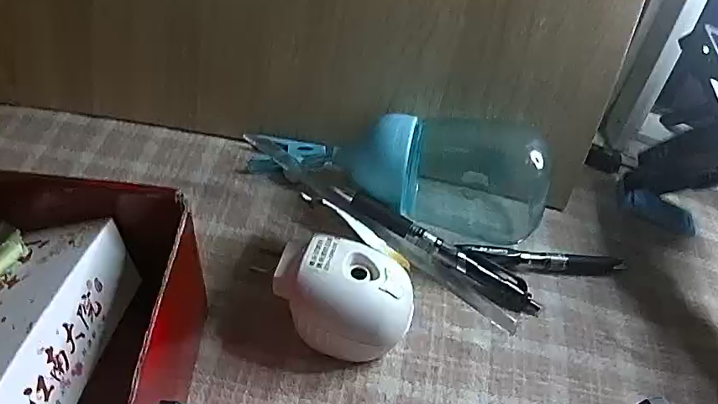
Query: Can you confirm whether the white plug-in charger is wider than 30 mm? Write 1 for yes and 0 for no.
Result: 1
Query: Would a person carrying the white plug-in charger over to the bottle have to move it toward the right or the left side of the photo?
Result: right
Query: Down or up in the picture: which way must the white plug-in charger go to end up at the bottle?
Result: up
